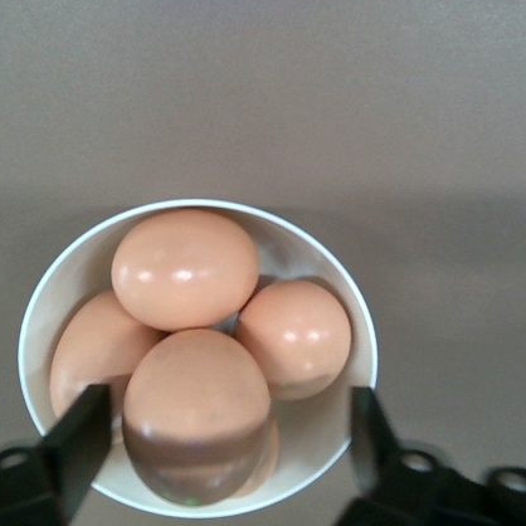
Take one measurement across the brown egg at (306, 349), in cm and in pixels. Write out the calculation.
Real size ≈ 3.9 cm
Edges: (267, 287), (328, 384)
Size in pixels = √((328 - 267)² + (384 - 287)²) = 115 px
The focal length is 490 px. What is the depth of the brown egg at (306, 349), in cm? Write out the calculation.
Depth = focal length × real size / size in pixels = 490 × 3.9 / 115 = 16.6 cm
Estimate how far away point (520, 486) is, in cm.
9.7
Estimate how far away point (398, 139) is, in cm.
18.9
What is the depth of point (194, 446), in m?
0.136
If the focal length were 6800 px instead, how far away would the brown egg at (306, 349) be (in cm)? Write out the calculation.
Depth = focal length × real size / size in pixels = 6800 × 3.9 / 115 = 230.6 cm
